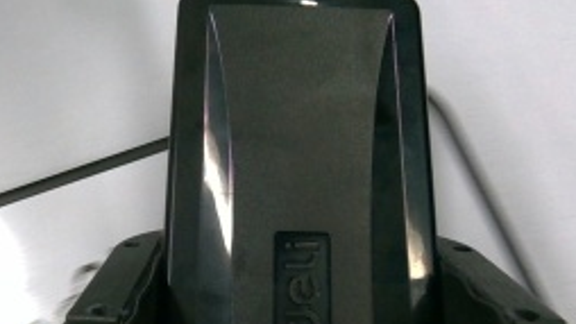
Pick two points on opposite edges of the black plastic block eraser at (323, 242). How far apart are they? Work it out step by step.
Actual size ≈ 4.3 cm
Edge pixels: (166, 242), (432, 242)
Size in the image = 432 - 166 = 266 px
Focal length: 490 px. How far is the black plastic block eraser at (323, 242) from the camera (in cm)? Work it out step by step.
Depth = focal length · actual size / size in the image = 490 · 4.3 / 266 = 7.9 cm
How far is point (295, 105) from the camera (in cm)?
8.3
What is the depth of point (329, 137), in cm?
8.2
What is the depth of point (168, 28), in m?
0.136
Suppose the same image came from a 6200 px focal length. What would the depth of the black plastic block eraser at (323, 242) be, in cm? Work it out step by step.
Depth = focal length · actual size / size in the image = 6200 · 4.3 / 266 = 100.2 cm
